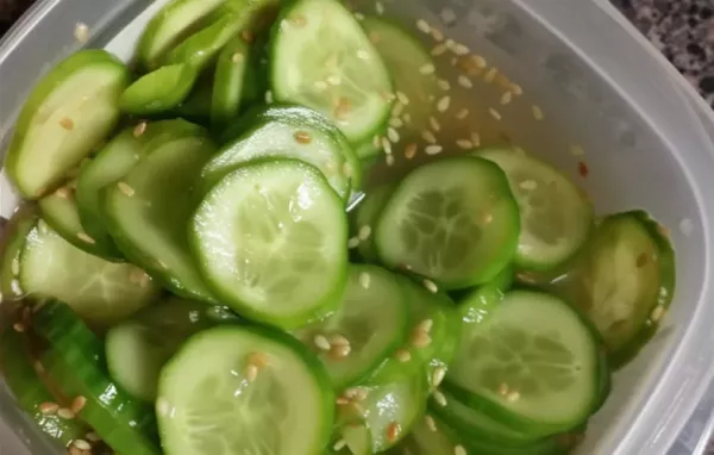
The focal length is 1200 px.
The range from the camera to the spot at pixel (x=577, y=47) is 11.1 inches.
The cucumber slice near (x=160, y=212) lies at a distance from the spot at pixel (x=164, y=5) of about 2.0 inches.
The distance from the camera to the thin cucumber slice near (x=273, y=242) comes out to 10.1 inches.
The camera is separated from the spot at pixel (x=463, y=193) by 11.0 inches.
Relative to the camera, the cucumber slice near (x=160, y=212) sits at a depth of 10.4 inches.
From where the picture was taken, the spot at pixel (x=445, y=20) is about 11.7 inches away.
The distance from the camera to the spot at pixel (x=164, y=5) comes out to 11.0 inches.
